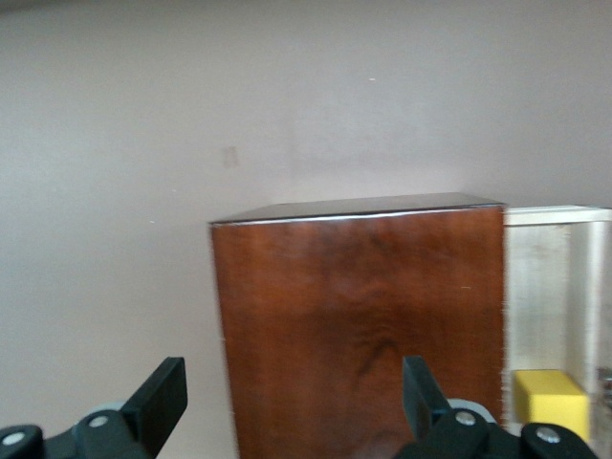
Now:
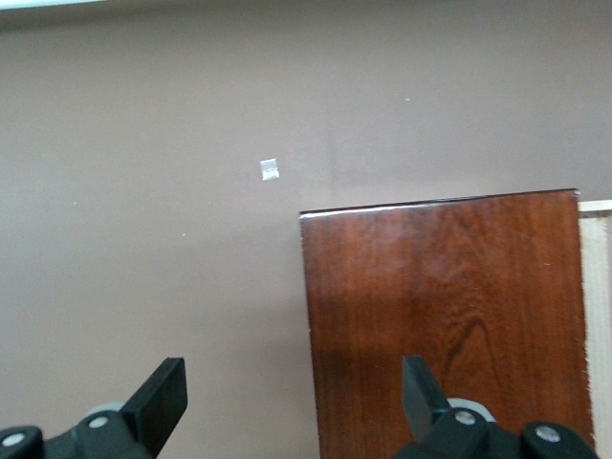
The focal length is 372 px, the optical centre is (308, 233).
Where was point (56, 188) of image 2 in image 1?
[36, 175]
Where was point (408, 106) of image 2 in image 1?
[374, 87]
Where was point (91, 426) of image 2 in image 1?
on the gripper
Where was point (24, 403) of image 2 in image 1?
[27, 366]
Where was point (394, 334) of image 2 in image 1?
[303, 348]
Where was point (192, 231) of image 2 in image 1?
[159, 219]
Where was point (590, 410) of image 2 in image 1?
hidden
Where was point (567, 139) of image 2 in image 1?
[555, 123]
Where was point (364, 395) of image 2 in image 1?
[275, 403]
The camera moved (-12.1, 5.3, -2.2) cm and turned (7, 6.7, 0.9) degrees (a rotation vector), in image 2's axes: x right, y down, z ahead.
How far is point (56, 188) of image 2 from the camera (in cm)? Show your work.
Match in image 1: (36, 175)
Lens distortion: small
With the camera's turn undone = (36, 175) rotated by (-7, -6.7, -0.9) degrees = (-34, 222)
Parallax in x = -34 − 56 = -90 px
Pixels from centre = -34 − 308 = -342 px
Depth = (focal length × move right − pixels from centre × move ahead) / parallax = (372 × (-12.1) − (-342) × (-2.2)) / (-90) = (-4501.2 − 752.4) / (-90) = -5253.6 / (-90) = 58.4 cm
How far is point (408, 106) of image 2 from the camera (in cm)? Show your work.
Match in image 1: (374, 87)
Lens distortion: small
With the camera's turn undone = (374, 87) rotated by (-7, -6.7, -0.9) degrees = (326, 138)
Parallax in x = 326 − 408 = -82 px
Pixels from centre = 326 − 308 = 18 px
Depth = (focal length × move right − pixels from centre × move ahead) / parallax = (372 × (-12.1) − 18 × (-2.2)) / (-82) = (-4501.2 − (-39.6)) / (-82) = -4461.6 / (-82) = 54.4 cm
